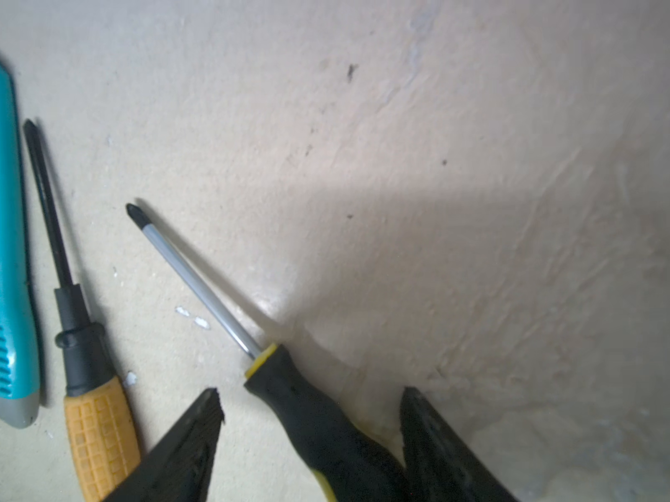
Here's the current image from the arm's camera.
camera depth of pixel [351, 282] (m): 0.10
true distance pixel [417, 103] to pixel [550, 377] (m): 0.08
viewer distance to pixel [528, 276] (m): 0.09
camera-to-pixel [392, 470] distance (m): 0.09
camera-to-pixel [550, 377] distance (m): 0.09
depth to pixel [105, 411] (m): 0.11
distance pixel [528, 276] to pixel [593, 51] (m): 0.05
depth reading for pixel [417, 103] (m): 0.08
